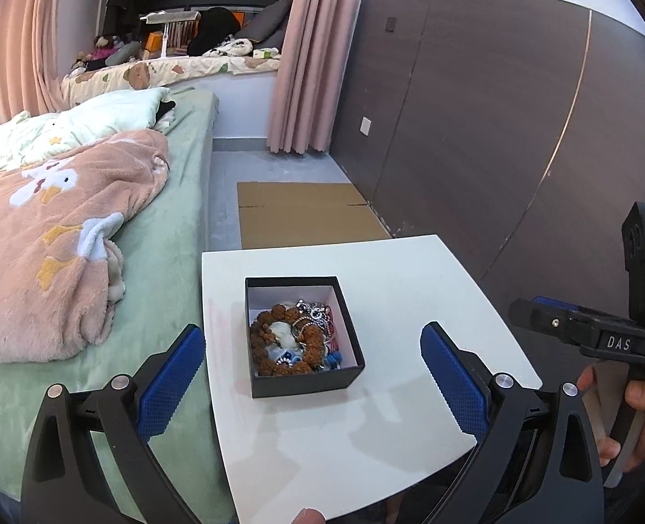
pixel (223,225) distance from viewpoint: 111.4 cm
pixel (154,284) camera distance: 31.8 cm
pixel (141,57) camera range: 107.3 cm
